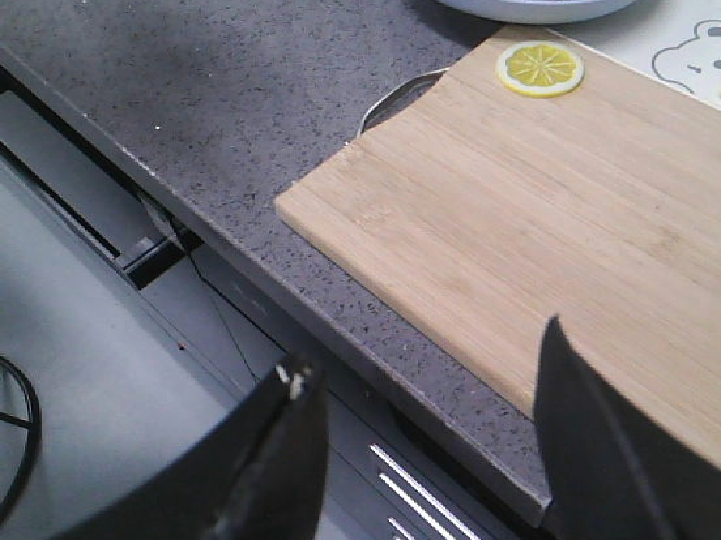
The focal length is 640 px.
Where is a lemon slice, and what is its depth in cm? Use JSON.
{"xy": [536, 68], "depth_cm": 43.9}
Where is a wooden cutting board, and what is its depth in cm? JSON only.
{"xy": [617, 208], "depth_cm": 36.5}
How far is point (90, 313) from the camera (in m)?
1.321
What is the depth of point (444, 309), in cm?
32.7
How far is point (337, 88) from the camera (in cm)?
46.2
